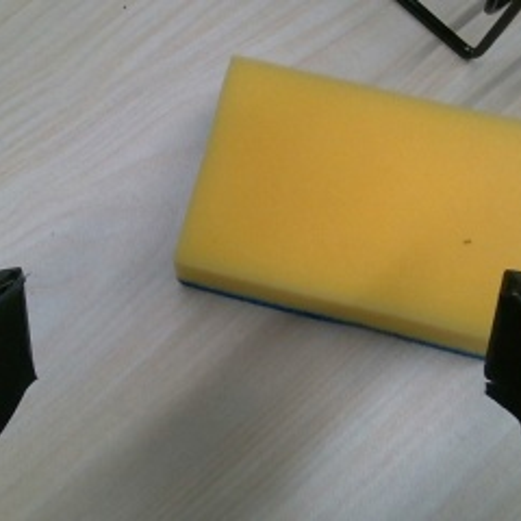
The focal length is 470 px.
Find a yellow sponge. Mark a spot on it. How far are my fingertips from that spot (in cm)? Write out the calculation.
Where the fingertips would meet: at (255, 292), depth ≈ 11.4 cm
Yellow sponge: at (378, 196), depth ≈ 13.7 cm
Forward = object depth - fingertip depth = 13.7 - 11.4 = 2.3 cm
Right of the fingertips ≈ 3.8 cm
Down from the fingertips ≈ -2.6 cm
Total distance = √(forward² + right² + down²) = √(2.3² + 3.8² + (-2.6)²) = 5.1 cm
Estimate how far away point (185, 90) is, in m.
0.183
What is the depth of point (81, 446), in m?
0.149
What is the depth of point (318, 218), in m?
0.136
